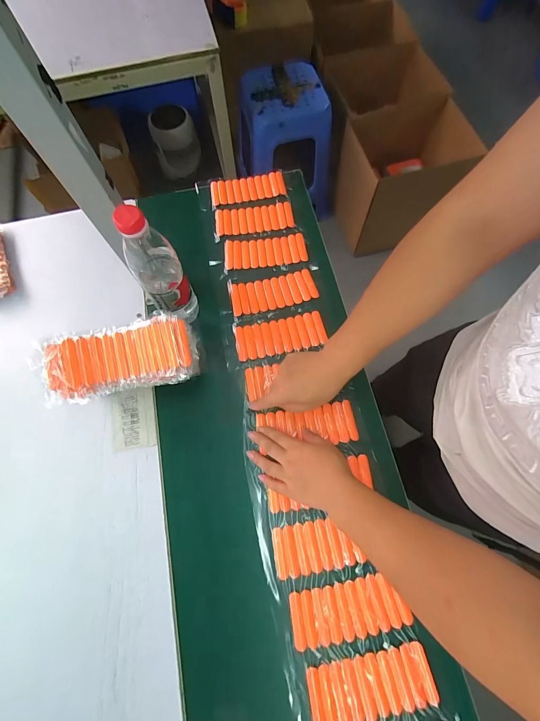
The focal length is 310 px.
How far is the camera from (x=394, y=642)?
393mm

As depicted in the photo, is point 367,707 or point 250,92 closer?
point 367,707

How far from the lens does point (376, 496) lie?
0.33 metres

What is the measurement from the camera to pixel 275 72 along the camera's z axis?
1.15 metres

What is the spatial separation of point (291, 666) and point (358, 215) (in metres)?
1.55

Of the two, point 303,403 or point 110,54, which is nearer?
point 303,403

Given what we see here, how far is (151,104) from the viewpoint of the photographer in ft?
4.68

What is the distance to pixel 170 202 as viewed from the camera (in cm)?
62.7

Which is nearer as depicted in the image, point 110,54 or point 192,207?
point 192,207

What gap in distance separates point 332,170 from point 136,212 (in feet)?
4.04

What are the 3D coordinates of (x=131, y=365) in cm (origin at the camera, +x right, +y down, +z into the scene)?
(-19.1, 0.6, 42.3)

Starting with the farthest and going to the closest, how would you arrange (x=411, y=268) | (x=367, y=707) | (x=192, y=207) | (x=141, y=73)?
(x=141, y=73) → (x=192, y=207) → (x=367, y=707) → (x=411, y=268)

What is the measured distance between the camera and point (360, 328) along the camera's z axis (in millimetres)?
366

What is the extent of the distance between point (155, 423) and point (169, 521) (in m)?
0.14

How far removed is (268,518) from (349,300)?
1.14 metres

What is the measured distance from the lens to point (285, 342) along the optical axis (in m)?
0.53

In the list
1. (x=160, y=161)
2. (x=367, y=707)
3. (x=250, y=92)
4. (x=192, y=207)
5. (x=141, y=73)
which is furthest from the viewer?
(x=160, y=161)

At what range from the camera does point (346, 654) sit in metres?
0.39

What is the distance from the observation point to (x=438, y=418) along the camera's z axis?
1.275ft

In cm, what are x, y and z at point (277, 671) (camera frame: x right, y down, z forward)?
(1.0, 39.9, 39.4)

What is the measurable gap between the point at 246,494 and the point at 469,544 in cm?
31.6

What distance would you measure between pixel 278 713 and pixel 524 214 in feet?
1.99

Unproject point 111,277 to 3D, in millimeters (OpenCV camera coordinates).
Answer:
(-357, -186, 691)
